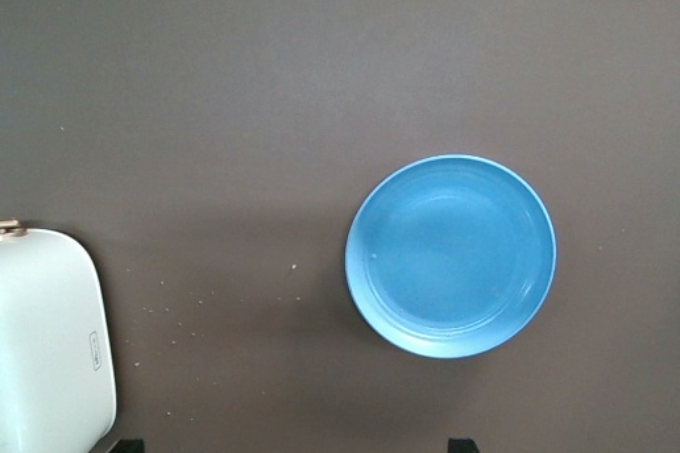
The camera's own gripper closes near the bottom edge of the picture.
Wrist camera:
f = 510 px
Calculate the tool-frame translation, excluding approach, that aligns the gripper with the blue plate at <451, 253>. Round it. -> To line the gripper up with the blue plate at <451, 253> in its own frame, it should move 13 centimetres right and 3 centimetres up.
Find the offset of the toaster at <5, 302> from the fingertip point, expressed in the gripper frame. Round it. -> 23 centimetres left, 1 centimetre up and 21 centimetres forward to get there.
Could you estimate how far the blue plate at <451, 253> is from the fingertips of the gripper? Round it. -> 37 centimetres, roughly.
